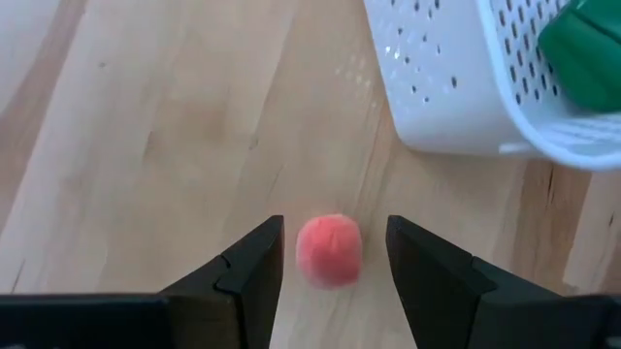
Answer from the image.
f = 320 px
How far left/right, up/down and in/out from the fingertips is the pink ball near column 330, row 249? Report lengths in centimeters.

0.3 to the left, 2.0 down, 1.9 forward

